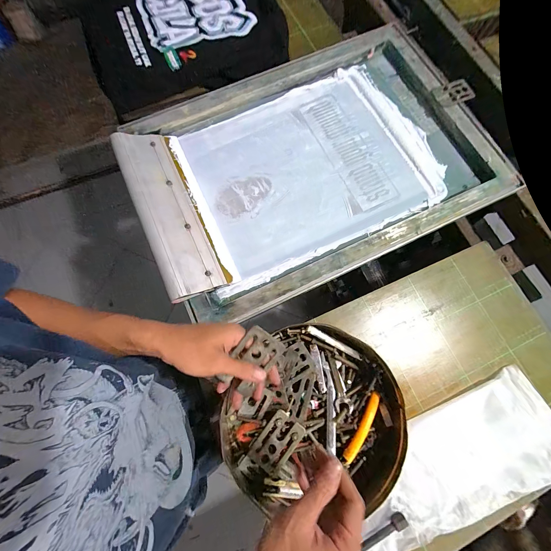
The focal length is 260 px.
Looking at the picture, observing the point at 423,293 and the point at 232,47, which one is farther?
the point at 232,47

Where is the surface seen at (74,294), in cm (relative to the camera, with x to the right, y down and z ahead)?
(-33.2, 3.1, 43.4)

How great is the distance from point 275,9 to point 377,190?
0.545 metres

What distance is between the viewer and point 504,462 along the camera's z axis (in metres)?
0.422

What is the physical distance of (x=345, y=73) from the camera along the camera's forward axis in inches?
23.81

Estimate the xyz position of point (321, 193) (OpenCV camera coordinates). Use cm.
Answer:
(9.4, -16.9, 53.8)

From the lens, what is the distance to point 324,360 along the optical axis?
44.6 centimetres

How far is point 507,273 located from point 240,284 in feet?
1.737

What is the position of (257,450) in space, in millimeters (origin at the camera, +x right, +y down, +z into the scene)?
(-26, 256, 384)

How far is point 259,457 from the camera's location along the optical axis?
0.385m

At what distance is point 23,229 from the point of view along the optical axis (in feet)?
1.223

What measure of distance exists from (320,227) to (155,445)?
42.6 cm

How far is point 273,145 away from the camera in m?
0.564

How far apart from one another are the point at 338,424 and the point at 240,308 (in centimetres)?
23.9

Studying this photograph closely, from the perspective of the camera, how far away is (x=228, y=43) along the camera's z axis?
2.214 feet

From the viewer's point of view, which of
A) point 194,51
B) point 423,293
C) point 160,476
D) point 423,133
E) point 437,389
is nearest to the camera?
point 160,476

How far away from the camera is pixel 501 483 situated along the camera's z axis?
0.417 meters

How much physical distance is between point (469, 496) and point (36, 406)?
58.2 centimetres

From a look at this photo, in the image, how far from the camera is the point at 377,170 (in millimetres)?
542

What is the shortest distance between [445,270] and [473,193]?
15.3 cm

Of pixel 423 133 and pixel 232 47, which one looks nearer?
pixel 423 133

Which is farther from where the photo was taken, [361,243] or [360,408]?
[361,243]

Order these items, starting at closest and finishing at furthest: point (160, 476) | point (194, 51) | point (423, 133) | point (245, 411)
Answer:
point (160, 476) → point (245, 411) → point (423, 133) → point (194, 51)
